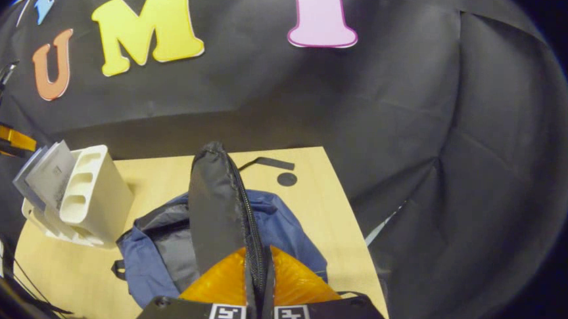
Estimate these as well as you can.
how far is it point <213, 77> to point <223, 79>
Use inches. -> Point <213, 77> and point <223, 79> sit about 1.1 inches from each other.
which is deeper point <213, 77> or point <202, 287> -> In this photo, of point <213, 77> and point <202, 287>, the more distant one is point <213, 77>.
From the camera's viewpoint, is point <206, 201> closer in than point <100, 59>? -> Yes.
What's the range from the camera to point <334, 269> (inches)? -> The estimated depth of point <334, 269> from the camera is 15.6 inches.
